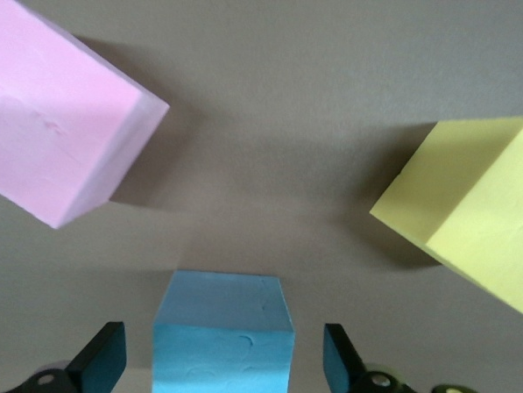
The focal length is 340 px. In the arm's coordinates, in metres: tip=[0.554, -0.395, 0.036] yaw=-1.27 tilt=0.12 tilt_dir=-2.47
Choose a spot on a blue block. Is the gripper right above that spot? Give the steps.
Blue block: pixel (223, 337)
Going straight down, the gripper lands at: (224, 342)
Error right in the picture ~ 0.001 m
Error up in the picture ~ 0.016 m
Picture right, in the arm's axes = (cos(yaw), sin(yaw)) = (cos(-1.27), sin(-1.27)) = (0.296, -0.955)
Picture up, in the arm's axes = (-sin(yaw), cos(yaw)) = (0.955, 0.296)
Move = error right * picture right + error up * picture up = 0.001 * (0.296, -0.955) + 0.016 * (0.955, 0.296) = (0.016, 0.004) m
Target = tip + move = (0.554, -0.395) + (0.016, 0.004) = (0.570, -0.391) m
Length of the move = sqrt(0.016**2 + 0.004**2) = 0.016 m
Lined up (within 0.02 m)? 0.016 < 0.02, so yes
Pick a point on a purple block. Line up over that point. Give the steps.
Purple block: pixel (56, 123)
Going straight down, the gripper lands at: (224, 342)
Error right in the picture ~ -0.057 m
Error up in the picture ~ 0.103 m
Picture right, in the arm's axes = (cos(yaw), sin(yaw)) = (cos(-1.27), sin(-1.27)) = (0.296, -0.955)
Picture up, in the arm's axes = (-sin(yaw), cos(yaw)) = (0.955, 0.296)
Move = error right * picture right + error up * picture up = -0.057 * (0.296, -0.955) + 0.103 * (0.955, 0.296) = (0.081, 0.085) m
Target = tip + move = (0.554, -0.395) + (0.081, 0.085) = (0.635, -0.310) m
Length of the move = sqrt(0.081**2 + 0.085**2) = 0.117 m
Lined up to begin with (within 0.02 m)? 0.117 >= 0.02, so no
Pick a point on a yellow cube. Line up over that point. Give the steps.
Yellow cube: pixel (454, 202)
Going straight down, the gripper lands at: (224, 342)
Error right in the picture ~ 0.095 m
Error up in the picture ~ 0.070 m
Picture right, in the arm's axes = (cos(yaw), sin(yaw)) = (cos(-1.27), sin(-1.27)) = (0.296, -0.955)
Picture up, in the arm's axes = (-sin(yaw), cos(yaw)) = (0.955, 0.296)
Move = error right * picture right + error up * picture up = 0.095 * (0.296, -0.955) + 0.070 * (0.955, 0.296) = (0.095, -0.070) m
Target = tip + move = (0.554, -0.395) + (0.095, -0.070) = (0.649, -0.465) m
Length of the move = sqrt(0.095**2 + (-0.070)**2) = 0.118 m
Lined up to begin with (within 0.02 m)? 0.118 >= 0.02, so no
